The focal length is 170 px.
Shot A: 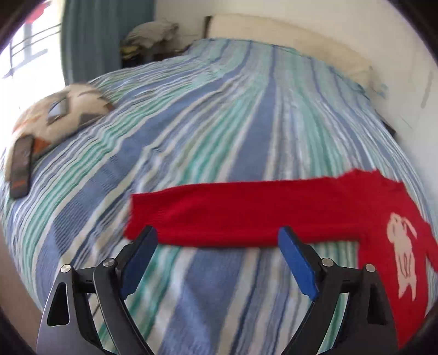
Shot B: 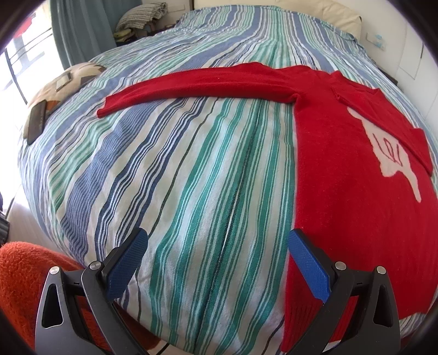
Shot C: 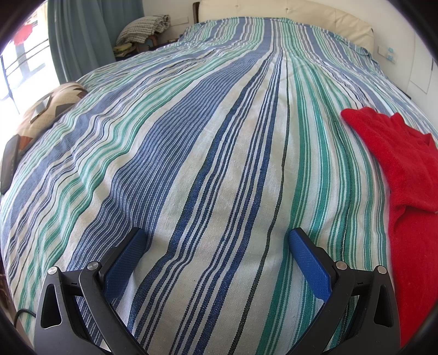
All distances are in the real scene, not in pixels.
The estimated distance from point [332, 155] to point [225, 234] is 11.2 centimetres.
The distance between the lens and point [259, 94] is 18.7 centimetres.
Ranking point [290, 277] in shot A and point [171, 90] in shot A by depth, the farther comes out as point [171, 90] in shot A.
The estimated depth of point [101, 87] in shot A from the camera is 50.2 centimetres.
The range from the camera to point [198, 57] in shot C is 39.7 centimetres.
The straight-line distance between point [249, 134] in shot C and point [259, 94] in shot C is 9.0 centimetres.
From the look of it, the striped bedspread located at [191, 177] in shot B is 14.8 centimetres from the camera.
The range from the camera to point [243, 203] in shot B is 13.1 centimetres.
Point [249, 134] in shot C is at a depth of 13.6 centimetres.
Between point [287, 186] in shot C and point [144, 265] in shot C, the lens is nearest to point [144, 265] in shot C.
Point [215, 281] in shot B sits 10.7 centimetres from the camera.
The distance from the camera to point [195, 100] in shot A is 41.6 centimetres.
